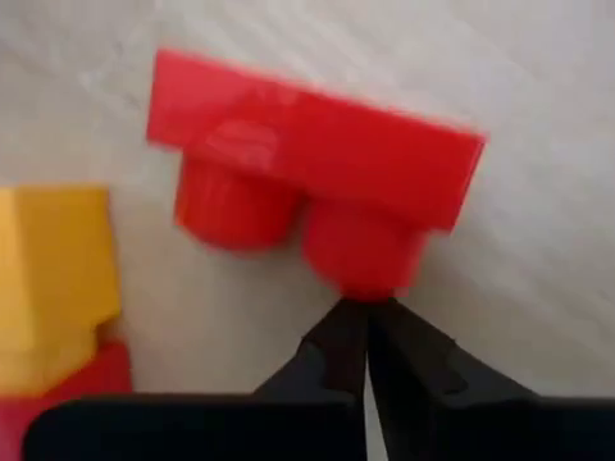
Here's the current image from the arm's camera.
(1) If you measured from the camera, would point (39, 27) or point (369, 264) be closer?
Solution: point (369, 264)
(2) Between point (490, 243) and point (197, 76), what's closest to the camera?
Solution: point (197, 76)
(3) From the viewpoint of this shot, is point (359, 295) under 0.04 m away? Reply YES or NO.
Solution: NO
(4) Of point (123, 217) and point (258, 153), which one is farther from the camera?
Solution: point (123, 217)
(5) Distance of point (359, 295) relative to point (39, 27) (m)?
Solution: 0.118 m
